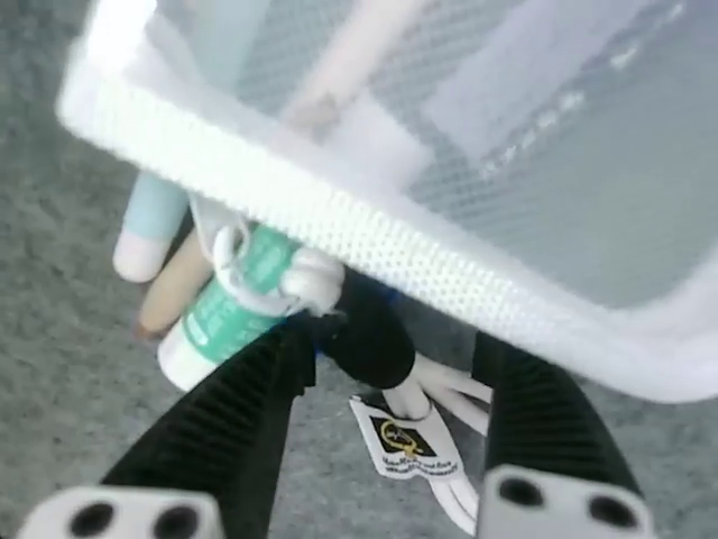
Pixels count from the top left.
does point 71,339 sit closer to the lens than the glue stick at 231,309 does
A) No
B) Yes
A
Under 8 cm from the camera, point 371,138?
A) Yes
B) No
B
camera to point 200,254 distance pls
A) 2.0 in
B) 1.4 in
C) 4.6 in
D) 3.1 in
C
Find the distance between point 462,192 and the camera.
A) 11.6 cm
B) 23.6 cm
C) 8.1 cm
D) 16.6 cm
A
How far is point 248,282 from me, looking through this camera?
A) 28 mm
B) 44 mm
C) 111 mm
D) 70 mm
C
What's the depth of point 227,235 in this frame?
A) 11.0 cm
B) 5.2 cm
A
